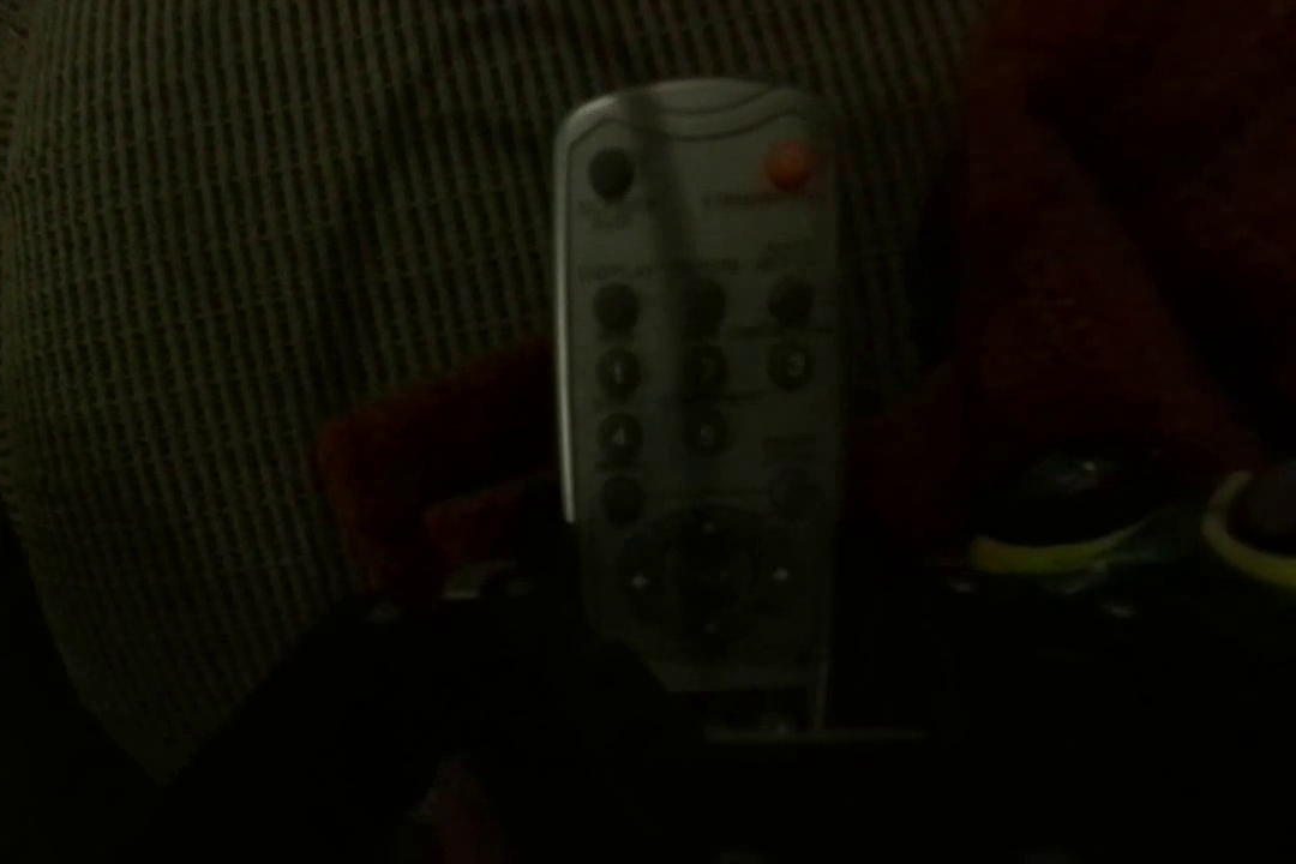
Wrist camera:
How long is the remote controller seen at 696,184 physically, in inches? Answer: 4.0 inches
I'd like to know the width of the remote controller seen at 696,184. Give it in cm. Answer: 4.7 centimeters
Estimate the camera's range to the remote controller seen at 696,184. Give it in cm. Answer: 14.1 centimeters
